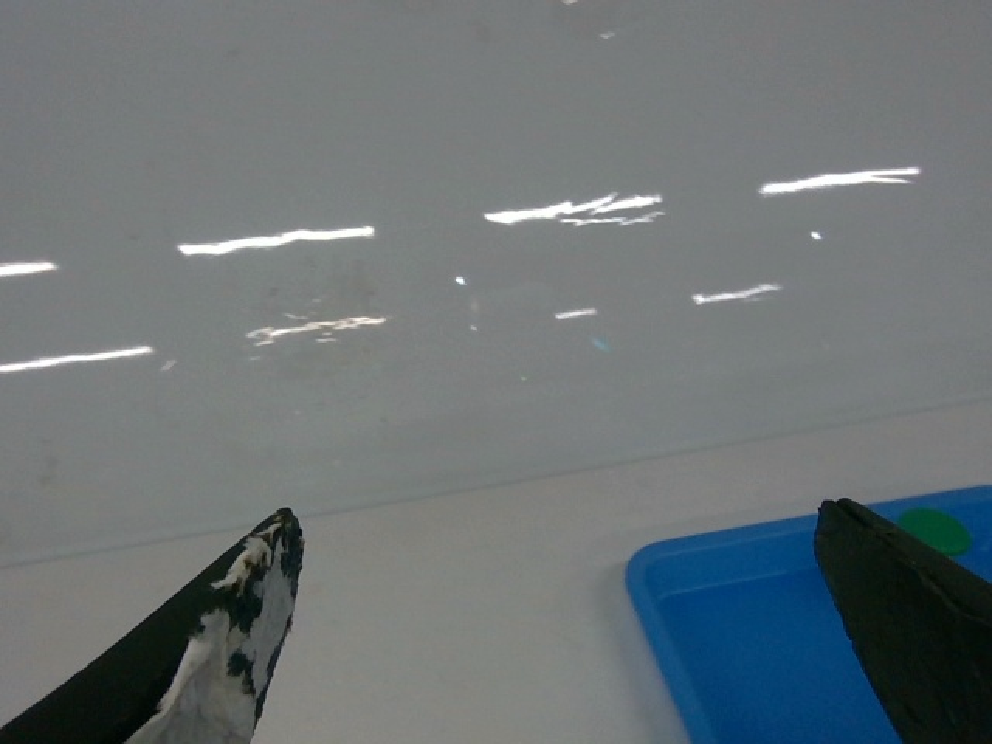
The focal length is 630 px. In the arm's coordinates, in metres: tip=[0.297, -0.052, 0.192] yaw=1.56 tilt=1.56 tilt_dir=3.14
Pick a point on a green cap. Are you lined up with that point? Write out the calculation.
Green cap: pixel (935, 527)
Going straight down, the gripper lands: below the picture
Offset right in the picture ≈ 0.245 m
Offset up in the picture ≈ 0.208 m
Picture right, in the arm's axes = (cos(yaw), sin(yaw)) = (cos(1.56), sin(1.56)) = (0.011, 1.000)
Picture up, in the arm's axes = (-sin(yaw), cos(yaw)) = (-1.000, 0.011)
Move = offset right * picture right + offset up * picture up = 0.245 * (0.011, 1.000) + 0.208 * (-1.000, 0.011) = (-0.205, 0.247) m
Goal = tip + move = (0.297, -0.052) + (-0.205, 0.247) = (0.092, 0.195) m
Distance to move = sqrt((-0.205)^2 + 0.247^2) = 0.321 m
Lined up (within 0.02 m)? 0.321 >= 0.02, so no
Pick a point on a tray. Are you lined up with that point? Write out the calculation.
Tray: pixel (729, 620)
Going straight down, the gripper lands: below the picture
Offset right in the picture ≈ 0.128 m
Offset up in the picture ≈ 0.202 m
Picture right, in the arm's axes = (cos(yaw), sin(yaw)) = (cos(1.56), sin(1.56)) = (0.011, 1.000)
Picture up, in the arm's axes = (-sin(yaw), cos(yaw)) = (-1.000, 0.011)
Move = offset right * picture right + offset up * picture up = 0.128 * (0.011, 1.000) + 0.202 * (-1.000, 0.011) = (-0.201, 0.130) m
Goal = tip + move = (0.297, -0.052) + (-0.201, 0.130) = (0.096, 0.078) m
Distance to move = sqrt((-0.201)^2 + 0.130^2) = 0.239 m
Lined up (within 0.02 m)? 0.239 >= 0.02, so no
